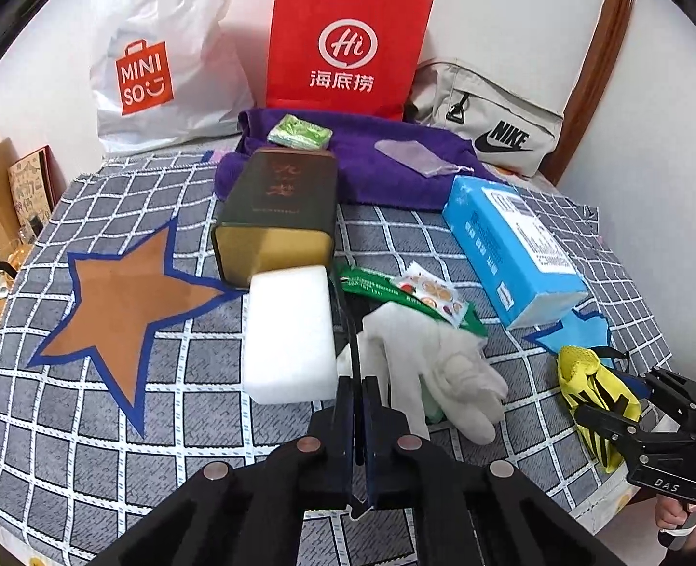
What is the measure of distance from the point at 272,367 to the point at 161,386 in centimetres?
8.1

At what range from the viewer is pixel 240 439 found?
0.144 m

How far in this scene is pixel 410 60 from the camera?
0.364 m

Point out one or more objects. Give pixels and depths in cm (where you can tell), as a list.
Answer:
- purple towel (375, 163): 37.4 cm
- blue tissue pack (510, 250): 21.9 cm
- dark tin (278, 206): 18.5 cm
- Nike bag (495, 129): 43.9 cm
- white glove (437, 370): 16.3 cm
- flat black strap (356, 356)

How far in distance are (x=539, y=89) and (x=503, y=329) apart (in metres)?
0.669

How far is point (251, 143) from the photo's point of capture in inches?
12.80

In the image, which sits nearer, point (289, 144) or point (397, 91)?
point (289, 144)

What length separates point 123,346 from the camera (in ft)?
0.533

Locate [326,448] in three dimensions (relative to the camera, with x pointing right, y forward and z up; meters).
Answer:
(-0.006, 0.073, -0.045)

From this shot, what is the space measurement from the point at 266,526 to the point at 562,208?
64.3 cm

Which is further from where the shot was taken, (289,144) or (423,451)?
(289,144)

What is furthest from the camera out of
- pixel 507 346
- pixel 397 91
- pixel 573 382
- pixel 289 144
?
pixel 397 91

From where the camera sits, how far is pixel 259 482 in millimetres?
57

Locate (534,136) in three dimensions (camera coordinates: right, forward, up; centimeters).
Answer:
(36.6, 45.4, 30.4)

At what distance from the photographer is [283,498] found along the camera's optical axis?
0.052 metres

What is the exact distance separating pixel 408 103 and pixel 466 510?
1.823 feet

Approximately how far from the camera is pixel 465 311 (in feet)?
0.727

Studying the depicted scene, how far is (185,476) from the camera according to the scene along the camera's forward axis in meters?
0.122
